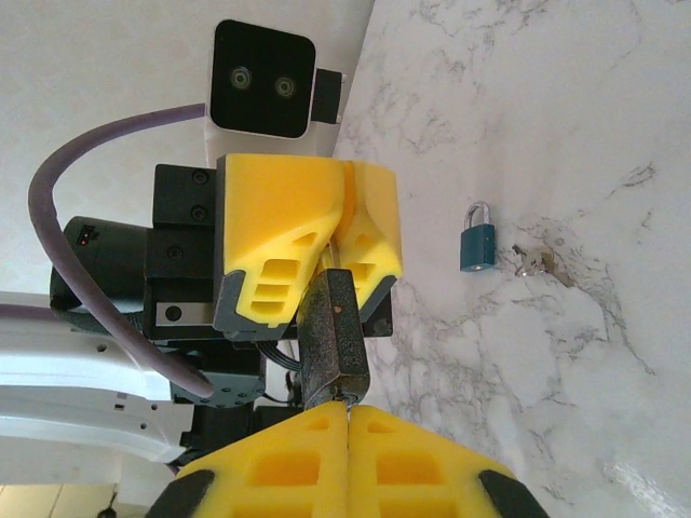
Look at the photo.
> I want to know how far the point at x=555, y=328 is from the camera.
~20.0 centimeters
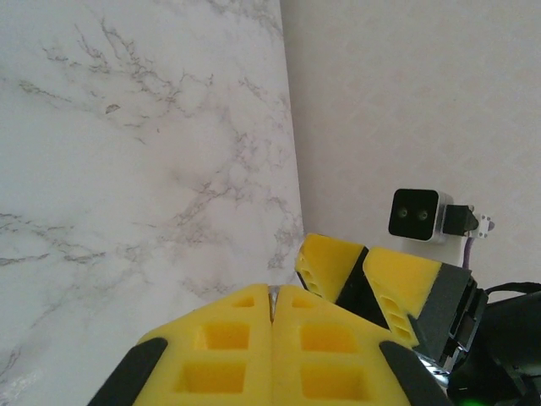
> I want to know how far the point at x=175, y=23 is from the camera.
~31.7 centimeters
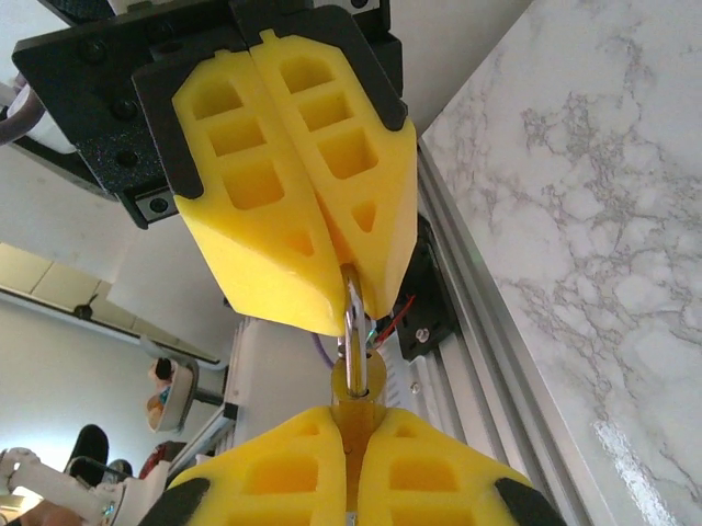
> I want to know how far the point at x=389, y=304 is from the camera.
~8.5 centimeters
